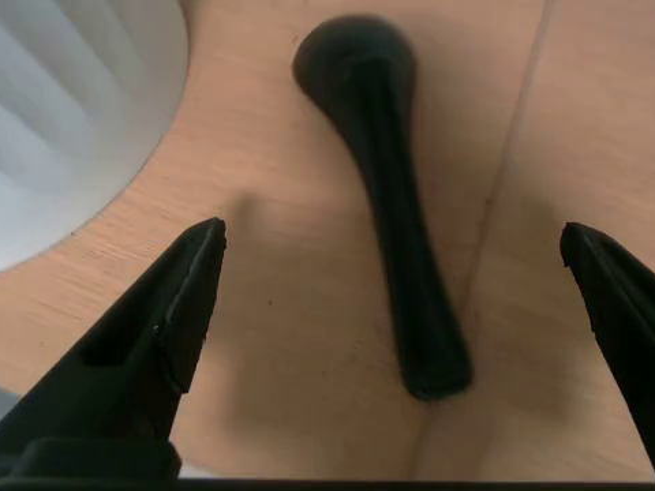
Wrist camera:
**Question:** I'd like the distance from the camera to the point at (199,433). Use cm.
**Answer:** 16.0

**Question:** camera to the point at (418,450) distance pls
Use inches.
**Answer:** 5.8

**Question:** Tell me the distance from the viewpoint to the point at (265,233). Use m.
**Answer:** 0.174

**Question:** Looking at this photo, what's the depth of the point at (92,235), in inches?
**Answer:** 7.4

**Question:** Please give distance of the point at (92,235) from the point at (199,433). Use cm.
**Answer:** 9.0

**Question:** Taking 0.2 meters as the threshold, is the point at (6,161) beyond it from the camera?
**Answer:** Nope

